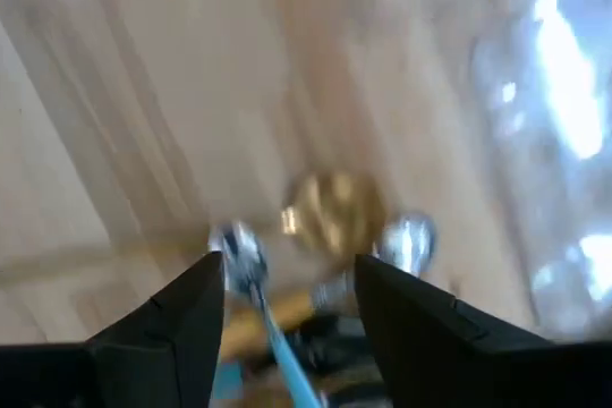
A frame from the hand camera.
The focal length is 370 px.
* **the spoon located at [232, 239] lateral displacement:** Left: 3 centimeters
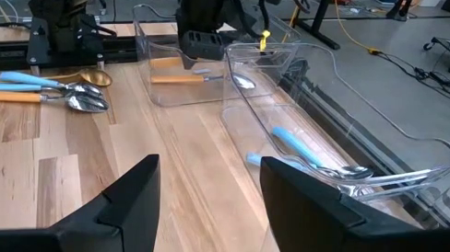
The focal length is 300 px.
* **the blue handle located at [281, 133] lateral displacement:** Right: 12 centimeters
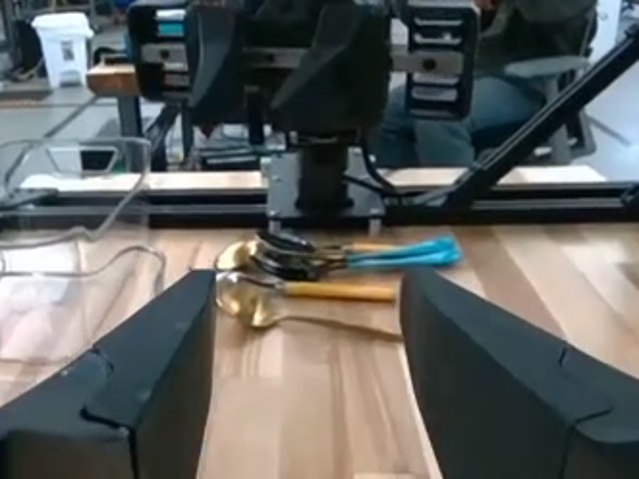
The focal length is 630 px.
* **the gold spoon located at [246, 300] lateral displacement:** Left: 2 centimeters
